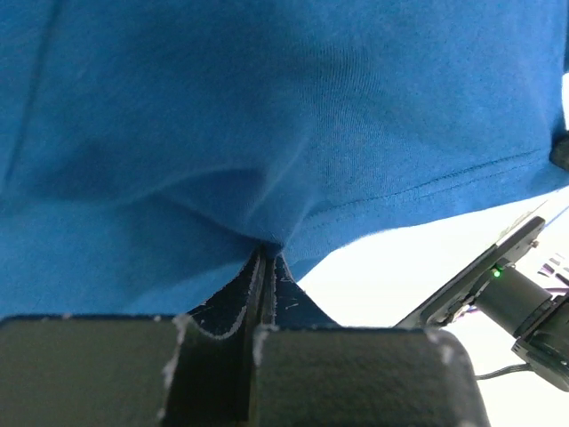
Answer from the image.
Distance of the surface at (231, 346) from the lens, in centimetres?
Around 4.9 cm.

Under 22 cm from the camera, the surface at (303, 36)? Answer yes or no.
yes

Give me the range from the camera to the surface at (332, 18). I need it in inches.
That's 3.8 in.

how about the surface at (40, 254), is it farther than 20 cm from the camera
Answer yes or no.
no

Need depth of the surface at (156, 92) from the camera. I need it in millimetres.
About 86 mm from the camera.

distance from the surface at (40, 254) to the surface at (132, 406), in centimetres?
It comes to 9.1 cm.

